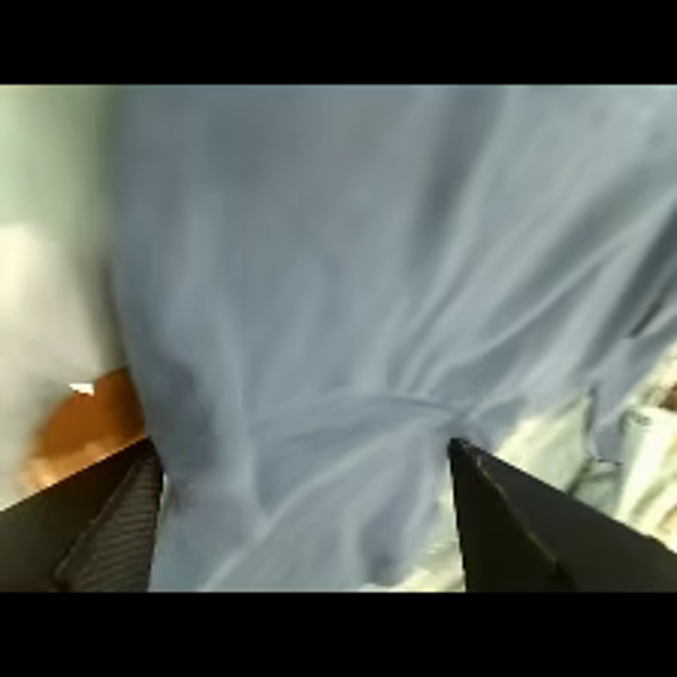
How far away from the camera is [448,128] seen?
205 millimetres

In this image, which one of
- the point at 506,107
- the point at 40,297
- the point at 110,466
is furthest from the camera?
the point at 506,107

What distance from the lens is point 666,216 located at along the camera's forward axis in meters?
0.372

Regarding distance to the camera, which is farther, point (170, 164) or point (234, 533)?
point (234, 533)

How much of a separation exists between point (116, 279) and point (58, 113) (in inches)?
1.42

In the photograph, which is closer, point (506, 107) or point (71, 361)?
point (71, 361)

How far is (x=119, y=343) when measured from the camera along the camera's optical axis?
156 millimetres

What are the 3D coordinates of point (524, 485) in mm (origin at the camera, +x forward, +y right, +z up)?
(98, 28, -18)

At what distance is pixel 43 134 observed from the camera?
0.119 meters

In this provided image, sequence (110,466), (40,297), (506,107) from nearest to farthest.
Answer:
(110,466) < (40,297) < (506,107)

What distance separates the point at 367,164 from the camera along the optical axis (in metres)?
0.188

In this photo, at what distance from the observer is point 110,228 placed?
0.139m

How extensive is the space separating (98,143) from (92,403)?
5.8cm

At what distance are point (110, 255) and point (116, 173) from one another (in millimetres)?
17

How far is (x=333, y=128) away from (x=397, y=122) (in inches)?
0.97

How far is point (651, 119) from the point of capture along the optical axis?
0.991 ft

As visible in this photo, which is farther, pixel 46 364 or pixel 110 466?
pixel 46 364

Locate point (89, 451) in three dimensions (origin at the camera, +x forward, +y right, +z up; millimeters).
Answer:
(167, -52, -23)

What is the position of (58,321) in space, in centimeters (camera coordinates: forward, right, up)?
(14.2, -5.0, 0.6)

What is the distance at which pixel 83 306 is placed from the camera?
0.144 meters

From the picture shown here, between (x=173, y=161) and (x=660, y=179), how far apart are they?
28.1 centimetres

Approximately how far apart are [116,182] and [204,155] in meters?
0.020

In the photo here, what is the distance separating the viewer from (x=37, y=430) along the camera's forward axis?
151 millimetres
